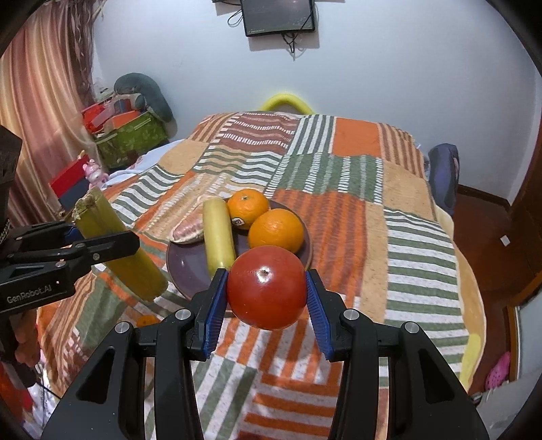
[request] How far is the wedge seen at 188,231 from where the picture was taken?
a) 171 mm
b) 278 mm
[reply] b)
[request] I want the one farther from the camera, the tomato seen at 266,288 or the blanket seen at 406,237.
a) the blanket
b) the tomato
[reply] a)
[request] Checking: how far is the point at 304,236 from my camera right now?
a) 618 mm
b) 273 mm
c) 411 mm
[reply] b)
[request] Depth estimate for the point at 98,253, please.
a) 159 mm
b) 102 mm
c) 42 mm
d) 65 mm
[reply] b)
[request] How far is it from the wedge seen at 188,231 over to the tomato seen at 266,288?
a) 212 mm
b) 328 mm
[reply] a)
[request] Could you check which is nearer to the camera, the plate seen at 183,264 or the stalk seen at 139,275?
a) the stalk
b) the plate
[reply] a)
